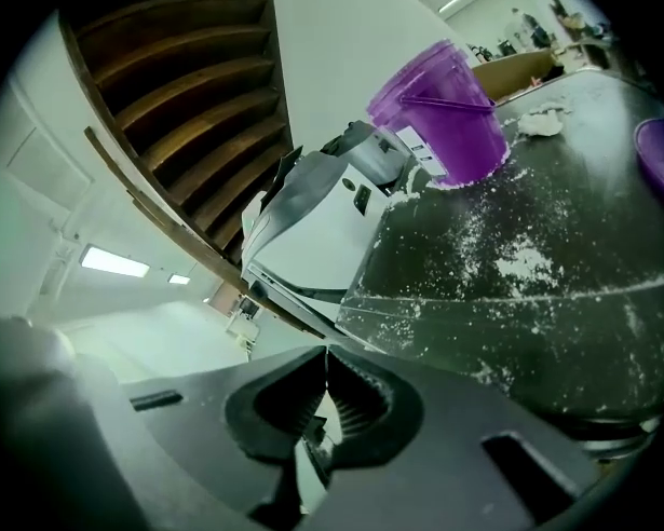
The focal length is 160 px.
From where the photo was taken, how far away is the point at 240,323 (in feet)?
12.03

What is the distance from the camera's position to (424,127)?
0.471ft

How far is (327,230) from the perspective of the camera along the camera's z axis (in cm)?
41.7

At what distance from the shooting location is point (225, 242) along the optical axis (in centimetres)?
125.2

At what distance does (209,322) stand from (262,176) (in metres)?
3.79

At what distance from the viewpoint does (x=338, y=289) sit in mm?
504

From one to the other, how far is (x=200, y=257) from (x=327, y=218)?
4.343 feet

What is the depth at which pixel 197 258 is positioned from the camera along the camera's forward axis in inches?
44.65

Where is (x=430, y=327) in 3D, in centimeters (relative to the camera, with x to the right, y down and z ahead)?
(8.5, 5.4, 12.4)

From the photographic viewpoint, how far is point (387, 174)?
34.17 inches

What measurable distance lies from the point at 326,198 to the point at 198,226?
105.7 centimetres

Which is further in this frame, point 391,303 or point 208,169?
point 208,169

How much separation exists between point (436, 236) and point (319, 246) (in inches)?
11.73

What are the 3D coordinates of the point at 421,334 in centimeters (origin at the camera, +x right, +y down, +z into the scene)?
(7.8, 6.0, 12.7)

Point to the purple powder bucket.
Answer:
[441,107]

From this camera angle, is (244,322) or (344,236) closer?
(344,236)

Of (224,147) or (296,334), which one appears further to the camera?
(296,334)

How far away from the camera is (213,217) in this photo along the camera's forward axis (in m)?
1.03
